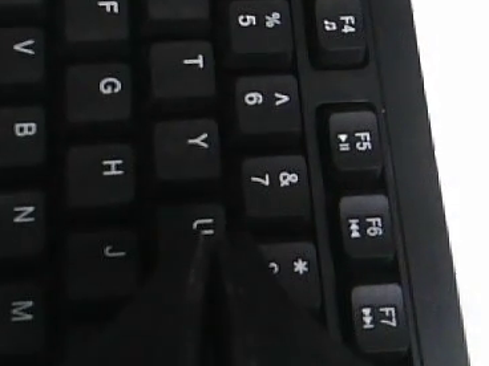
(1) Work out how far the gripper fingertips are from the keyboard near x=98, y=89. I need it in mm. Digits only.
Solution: 56
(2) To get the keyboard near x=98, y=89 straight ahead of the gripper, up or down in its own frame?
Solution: up
